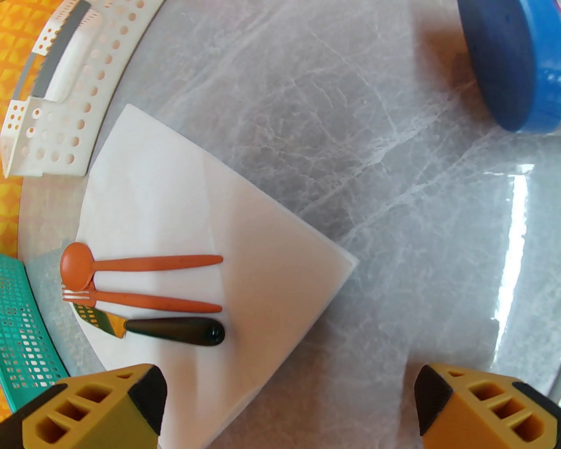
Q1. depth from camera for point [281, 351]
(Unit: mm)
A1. 125 mm or so.

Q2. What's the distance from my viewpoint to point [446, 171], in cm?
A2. 9.7 cm, roughly.

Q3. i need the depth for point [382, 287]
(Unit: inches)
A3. 4.2 in from the camera.

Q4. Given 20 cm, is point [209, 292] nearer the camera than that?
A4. yep

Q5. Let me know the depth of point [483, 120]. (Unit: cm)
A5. Around 8.9 cm.

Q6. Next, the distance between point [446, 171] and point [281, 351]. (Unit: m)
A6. They're about 0.102 m apart.

